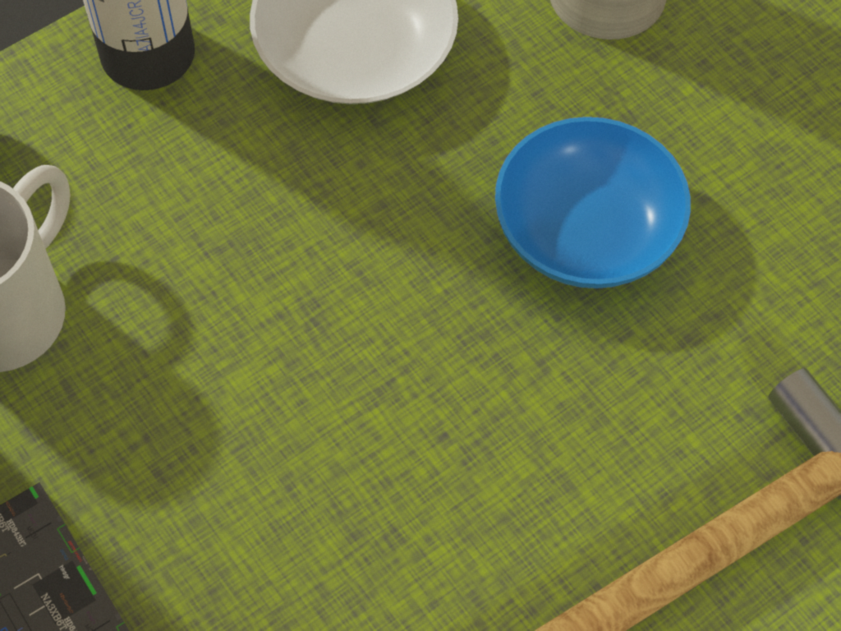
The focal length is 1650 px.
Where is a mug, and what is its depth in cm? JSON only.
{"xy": [34, 273], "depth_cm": 88.6}
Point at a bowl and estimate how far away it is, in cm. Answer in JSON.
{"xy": [353, 44], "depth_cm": 104.0}
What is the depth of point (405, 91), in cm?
99.8
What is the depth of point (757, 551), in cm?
89.0
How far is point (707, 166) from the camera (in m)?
1.004
